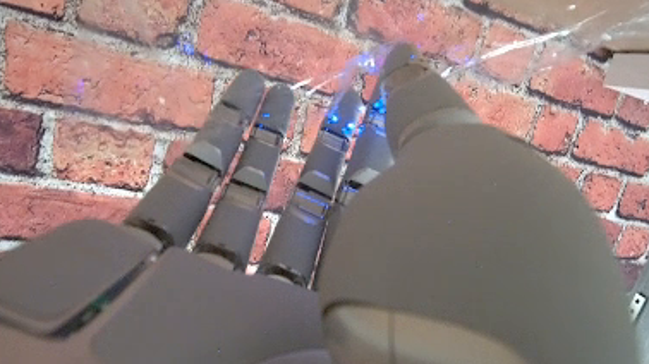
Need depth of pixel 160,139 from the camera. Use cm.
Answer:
about 39 centimeters
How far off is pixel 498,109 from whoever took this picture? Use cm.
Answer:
about 53 centimeters
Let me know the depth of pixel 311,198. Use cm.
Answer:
about 13 centimeters
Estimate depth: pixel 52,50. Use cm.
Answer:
about 34 centimeters
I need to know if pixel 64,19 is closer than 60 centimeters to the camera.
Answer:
yes
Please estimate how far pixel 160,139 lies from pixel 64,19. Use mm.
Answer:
about 125 millimeters
